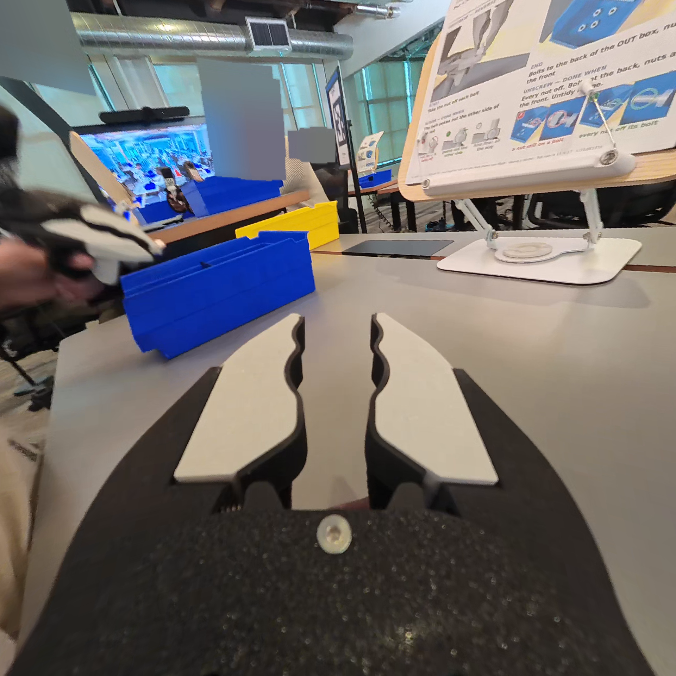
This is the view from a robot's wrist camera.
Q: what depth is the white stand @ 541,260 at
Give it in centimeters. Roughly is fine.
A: 40 cm
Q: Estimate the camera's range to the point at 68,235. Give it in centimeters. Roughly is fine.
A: 28 cm
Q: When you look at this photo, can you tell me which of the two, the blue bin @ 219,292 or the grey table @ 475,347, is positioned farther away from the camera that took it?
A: the blue bin
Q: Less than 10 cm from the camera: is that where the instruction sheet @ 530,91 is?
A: no
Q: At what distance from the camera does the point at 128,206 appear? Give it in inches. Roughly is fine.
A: 42 in
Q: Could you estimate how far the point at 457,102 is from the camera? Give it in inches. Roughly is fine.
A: 15 in
